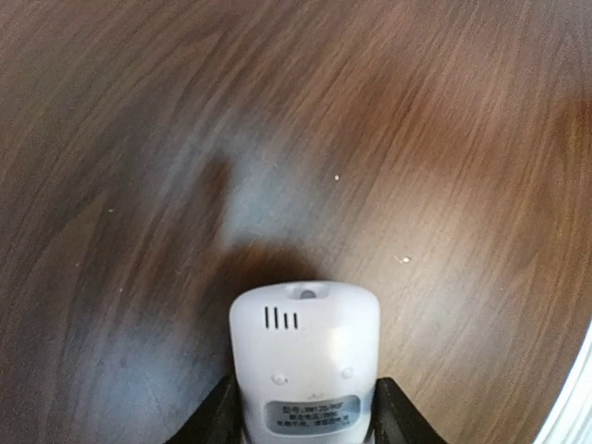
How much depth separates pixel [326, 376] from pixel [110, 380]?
0.8 inches

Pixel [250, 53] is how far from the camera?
4.5 inches

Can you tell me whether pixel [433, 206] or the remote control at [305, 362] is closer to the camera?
the remote control at [305, 362]

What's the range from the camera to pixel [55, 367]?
3.7 inches

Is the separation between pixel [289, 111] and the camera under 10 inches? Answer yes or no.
yes

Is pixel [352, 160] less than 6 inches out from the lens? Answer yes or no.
yes

